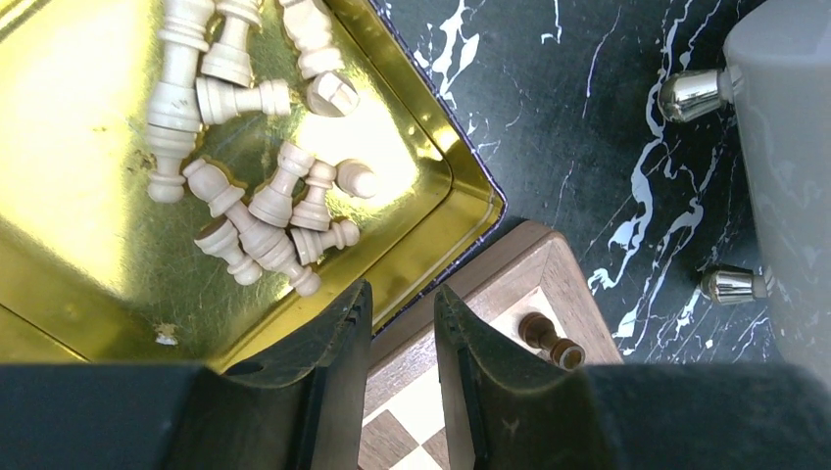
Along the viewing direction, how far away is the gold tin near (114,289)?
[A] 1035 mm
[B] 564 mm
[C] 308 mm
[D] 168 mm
[D]
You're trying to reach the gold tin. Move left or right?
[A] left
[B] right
[A]
